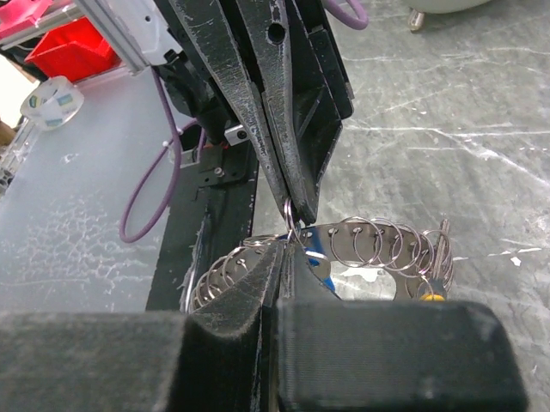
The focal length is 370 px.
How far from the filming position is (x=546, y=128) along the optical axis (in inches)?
14.05

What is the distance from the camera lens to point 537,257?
11.68 inches

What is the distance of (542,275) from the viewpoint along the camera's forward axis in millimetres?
287

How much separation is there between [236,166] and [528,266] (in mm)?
339

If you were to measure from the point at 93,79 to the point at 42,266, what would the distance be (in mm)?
475

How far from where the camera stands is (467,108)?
1.341 ft

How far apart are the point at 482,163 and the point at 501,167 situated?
1.8 centimetres

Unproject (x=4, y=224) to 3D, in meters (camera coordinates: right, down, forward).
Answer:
(-0.441, 0.030, 0.638)

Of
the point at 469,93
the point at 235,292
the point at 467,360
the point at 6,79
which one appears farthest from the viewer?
the point at 6,79

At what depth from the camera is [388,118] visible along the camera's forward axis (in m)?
0.446

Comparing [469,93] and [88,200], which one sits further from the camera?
[88,200]

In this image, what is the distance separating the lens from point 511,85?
0.403 metres

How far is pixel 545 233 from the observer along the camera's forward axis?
0.304 metres

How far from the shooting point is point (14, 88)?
66.33 inches

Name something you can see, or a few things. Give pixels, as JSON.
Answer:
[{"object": "yellow-orange key", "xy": [431, 297]}]

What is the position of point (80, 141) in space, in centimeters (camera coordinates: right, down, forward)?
(-35.2, -11.8, 69.9)

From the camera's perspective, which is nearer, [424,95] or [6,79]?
[424,95]

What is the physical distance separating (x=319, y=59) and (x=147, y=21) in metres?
0.271
